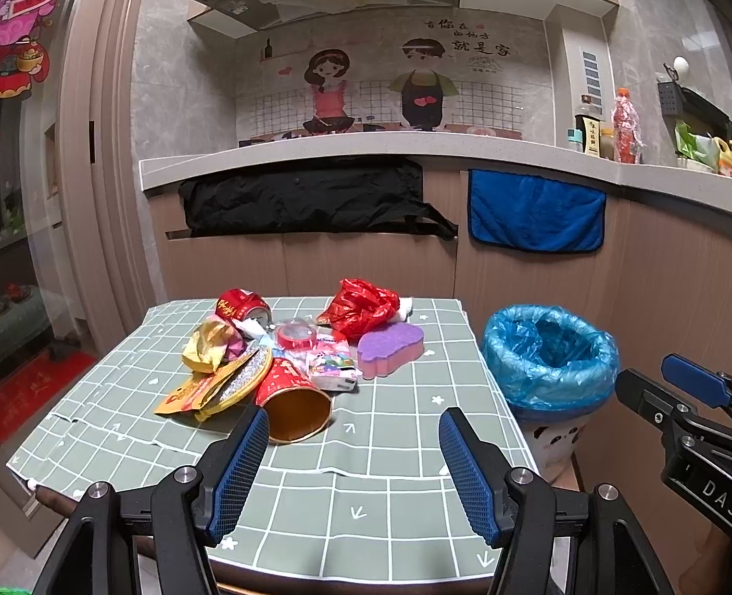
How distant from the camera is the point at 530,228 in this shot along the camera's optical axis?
0.652 meters

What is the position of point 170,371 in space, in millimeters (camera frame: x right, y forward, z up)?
(-283, 393, -102)

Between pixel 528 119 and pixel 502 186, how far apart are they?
0.694 m

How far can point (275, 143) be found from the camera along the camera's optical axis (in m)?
0.693

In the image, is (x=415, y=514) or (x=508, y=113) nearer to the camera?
(x=415, y=514)

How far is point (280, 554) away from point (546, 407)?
38.6 centimetres

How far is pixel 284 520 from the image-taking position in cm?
20.3

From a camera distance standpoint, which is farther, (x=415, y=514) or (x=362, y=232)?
(x=362, y=232)

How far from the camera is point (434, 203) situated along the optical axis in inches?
27.47

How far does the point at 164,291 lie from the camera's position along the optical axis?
3.170 ft

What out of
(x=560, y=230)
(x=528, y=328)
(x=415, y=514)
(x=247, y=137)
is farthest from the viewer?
(x=247, y=137)

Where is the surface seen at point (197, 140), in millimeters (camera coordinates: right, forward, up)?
(-650, 1025, 633)

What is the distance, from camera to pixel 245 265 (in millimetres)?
863

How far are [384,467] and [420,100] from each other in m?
1.263

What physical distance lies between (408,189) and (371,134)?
15.0 centimetres

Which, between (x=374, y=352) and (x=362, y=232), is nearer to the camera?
(x=374, y=352)

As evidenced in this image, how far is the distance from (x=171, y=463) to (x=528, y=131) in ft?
4.671

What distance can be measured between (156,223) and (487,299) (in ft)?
3.359

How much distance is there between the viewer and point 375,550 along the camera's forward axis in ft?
0.584

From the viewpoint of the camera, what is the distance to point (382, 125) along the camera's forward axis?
1.157 meters

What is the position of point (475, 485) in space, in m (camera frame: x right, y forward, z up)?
(0.031, 0.074, -0.051)

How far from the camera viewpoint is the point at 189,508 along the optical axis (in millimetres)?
56

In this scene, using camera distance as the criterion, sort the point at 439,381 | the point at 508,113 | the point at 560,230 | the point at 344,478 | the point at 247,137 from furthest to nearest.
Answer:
the point at 247,137
the point at 508,113
the point at 560,230
the point at 439,381
the point at 344,478
